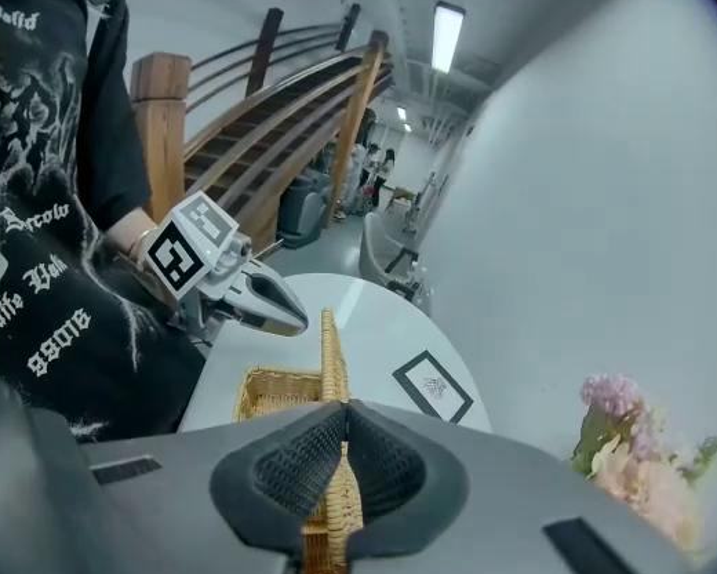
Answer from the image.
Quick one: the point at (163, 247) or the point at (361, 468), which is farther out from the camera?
The point at (163, 247).
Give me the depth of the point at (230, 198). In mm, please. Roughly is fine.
1003 millimetres.
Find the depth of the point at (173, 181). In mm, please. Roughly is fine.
568 millimetres.
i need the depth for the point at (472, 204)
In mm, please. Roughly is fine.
1299 millimetres.
